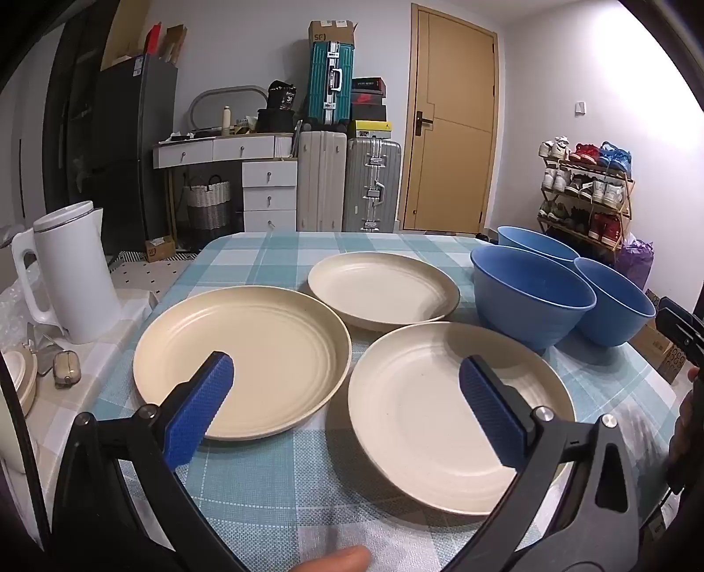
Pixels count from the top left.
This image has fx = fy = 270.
i need the depth for point 526,93
Measure in cm. Return JSON. Answer: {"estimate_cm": 162.0}
Seen from the camera, which is farther off, point 375,413 or the table seen at 282,484? Return JSON. Answer: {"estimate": "point 375,413"}
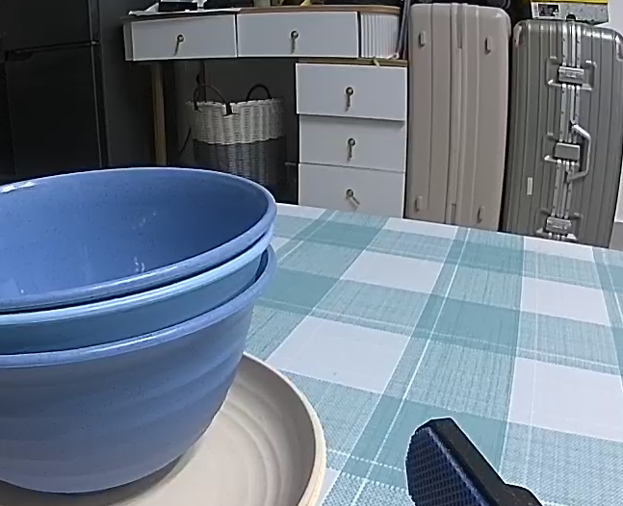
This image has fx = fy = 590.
i need the depth for point 442,8
Measure in cm. Return JSON. Answer: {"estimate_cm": 155.4}
Seen from the camera, which is farther off, point 221,75 or point 359,257? Return JSON. Answer: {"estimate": "point 221,75"}
